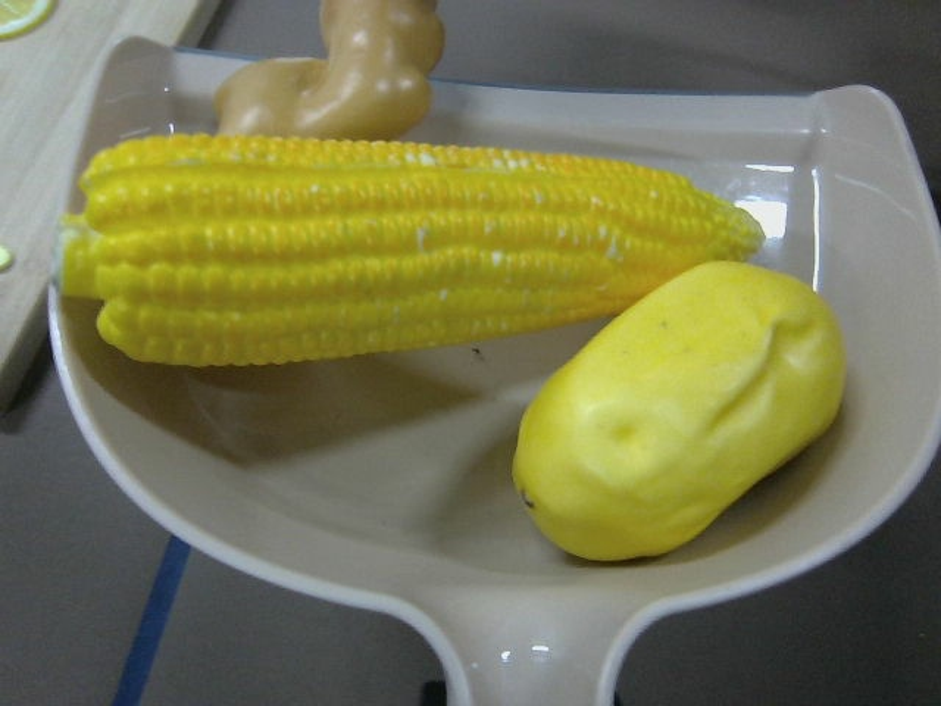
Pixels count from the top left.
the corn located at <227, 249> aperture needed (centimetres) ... 5
